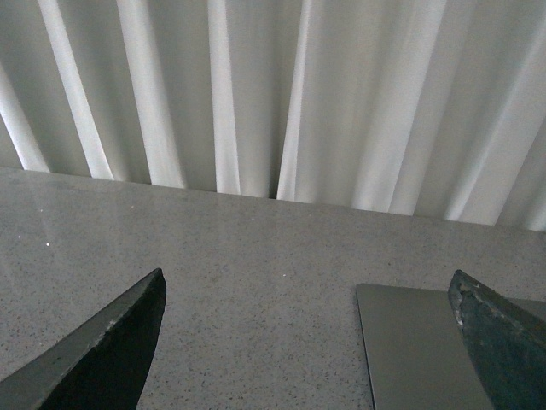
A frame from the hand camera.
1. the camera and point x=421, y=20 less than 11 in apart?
Nope
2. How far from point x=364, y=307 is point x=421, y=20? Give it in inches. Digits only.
16.1
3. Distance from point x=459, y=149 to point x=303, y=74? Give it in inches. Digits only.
12.5
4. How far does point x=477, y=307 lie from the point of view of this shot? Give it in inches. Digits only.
3.4
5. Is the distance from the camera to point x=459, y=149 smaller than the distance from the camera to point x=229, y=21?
Nope
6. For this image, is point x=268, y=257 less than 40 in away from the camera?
Yep
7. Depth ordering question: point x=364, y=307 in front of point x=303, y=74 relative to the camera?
Yep
